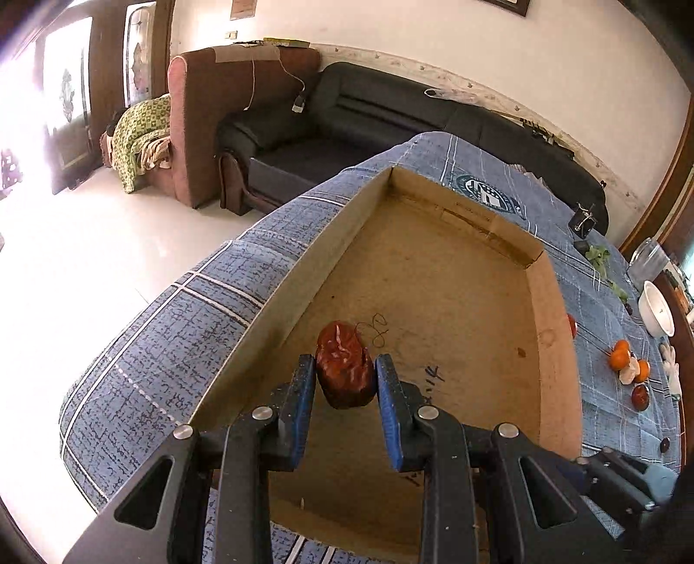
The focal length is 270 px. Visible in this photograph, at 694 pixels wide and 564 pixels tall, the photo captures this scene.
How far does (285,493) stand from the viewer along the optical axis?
0.323ft

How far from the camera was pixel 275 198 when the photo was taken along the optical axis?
1.14 m

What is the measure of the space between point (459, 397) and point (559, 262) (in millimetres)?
310

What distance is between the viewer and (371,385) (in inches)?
4.19

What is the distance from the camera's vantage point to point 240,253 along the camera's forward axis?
0.19 m

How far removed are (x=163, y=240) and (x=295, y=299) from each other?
1410mm

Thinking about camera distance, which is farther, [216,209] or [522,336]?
[216,209]

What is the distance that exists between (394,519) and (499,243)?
284 mm

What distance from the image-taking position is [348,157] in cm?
118.2

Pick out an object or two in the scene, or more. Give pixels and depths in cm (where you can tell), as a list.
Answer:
- blue checked cloth (174,347): 12.7 cm
- brown armchair (226,109): 100.1 cm
- white bowl (657,308)
- black sofa (391,113): 116.0 cm

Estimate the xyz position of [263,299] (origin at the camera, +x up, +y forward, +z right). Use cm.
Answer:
(-0.4, 16.3, -5.2)

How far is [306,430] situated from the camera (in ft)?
0.27

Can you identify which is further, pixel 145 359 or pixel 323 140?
pixel 323 140

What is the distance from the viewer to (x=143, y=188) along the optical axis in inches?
55.35

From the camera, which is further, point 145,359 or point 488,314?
point 488,314

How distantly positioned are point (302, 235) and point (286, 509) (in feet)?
0.61

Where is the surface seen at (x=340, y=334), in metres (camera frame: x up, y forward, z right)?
(-0.019, 0.122, -0.003)

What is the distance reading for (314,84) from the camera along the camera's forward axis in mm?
1218
